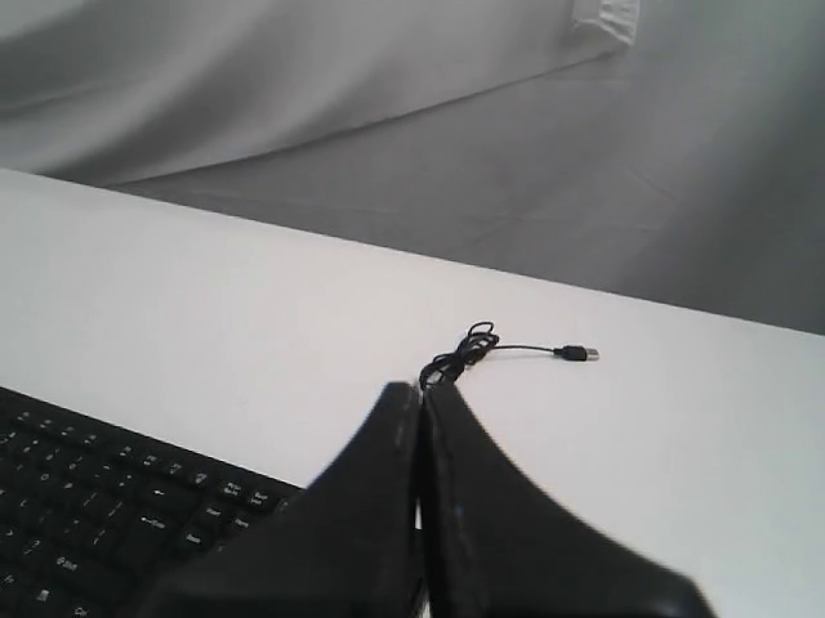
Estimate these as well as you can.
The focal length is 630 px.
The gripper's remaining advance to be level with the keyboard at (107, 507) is 8in.
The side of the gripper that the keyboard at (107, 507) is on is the left.
